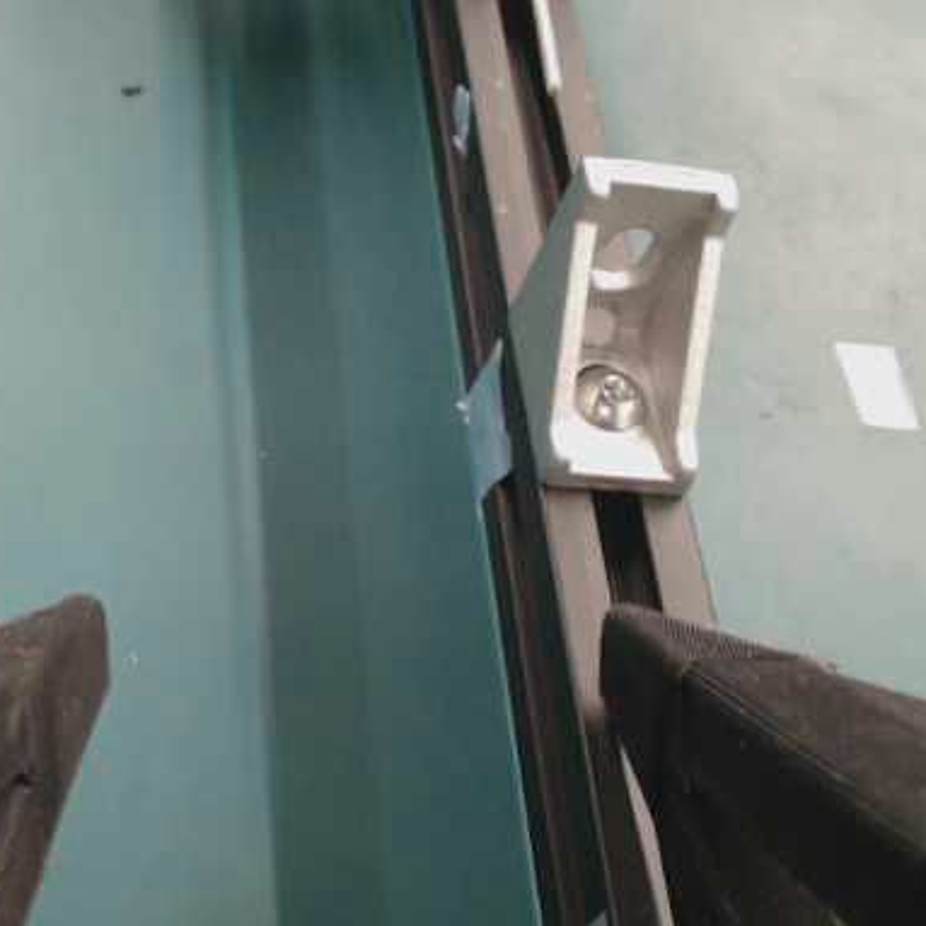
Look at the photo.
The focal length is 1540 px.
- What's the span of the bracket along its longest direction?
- ~1.5 in
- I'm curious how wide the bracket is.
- ~1.0 in
